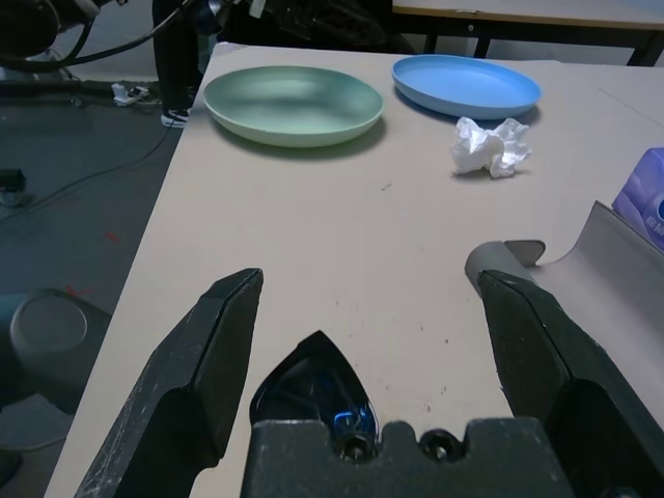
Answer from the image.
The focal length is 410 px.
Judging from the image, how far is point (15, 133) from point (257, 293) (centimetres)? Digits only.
247.0
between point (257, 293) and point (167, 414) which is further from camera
point (257, 293)
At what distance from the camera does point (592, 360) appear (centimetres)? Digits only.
7.9
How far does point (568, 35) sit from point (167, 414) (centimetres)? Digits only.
139.1
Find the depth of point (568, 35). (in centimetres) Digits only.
111.5
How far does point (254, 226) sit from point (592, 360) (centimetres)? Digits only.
23.1
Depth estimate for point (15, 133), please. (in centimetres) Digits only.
195.4
